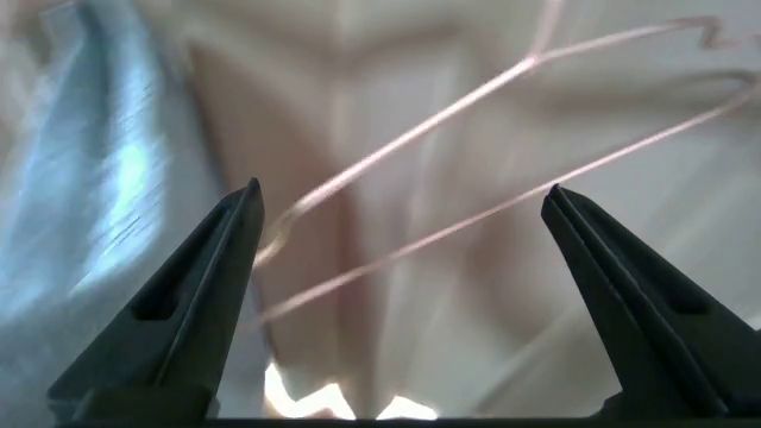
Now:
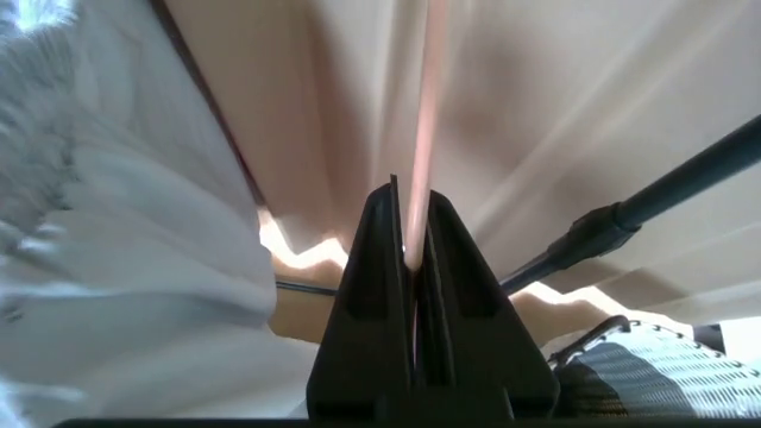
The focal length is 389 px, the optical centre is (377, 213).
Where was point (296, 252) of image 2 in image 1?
[295, 398]
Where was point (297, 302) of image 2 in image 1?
out of view
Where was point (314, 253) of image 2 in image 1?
[313, 401]
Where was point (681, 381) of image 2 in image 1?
out of view
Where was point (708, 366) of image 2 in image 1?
out of view
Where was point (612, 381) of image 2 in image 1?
out of view
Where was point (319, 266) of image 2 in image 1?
[314, 418]
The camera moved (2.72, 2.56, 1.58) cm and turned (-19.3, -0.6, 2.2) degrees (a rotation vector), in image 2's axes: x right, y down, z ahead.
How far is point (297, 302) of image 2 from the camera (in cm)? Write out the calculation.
In image 1: out of view, so can't triangulate
Depth by eye ≈ 101.6 cm
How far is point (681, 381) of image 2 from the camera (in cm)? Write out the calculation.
In image 1: out of view, so can't triangulate
Depth by eye ≈ 72.3 cm
